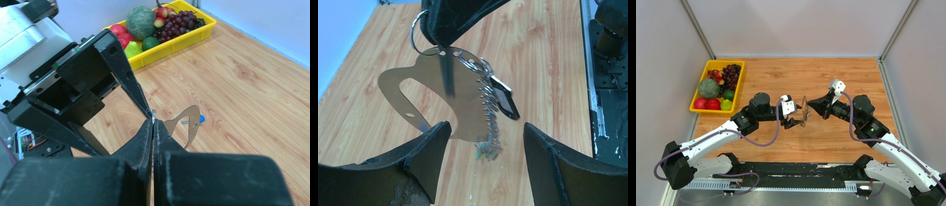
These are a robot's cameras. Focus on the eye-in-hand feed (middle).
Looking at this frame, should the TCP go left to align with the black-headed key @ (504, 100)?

no

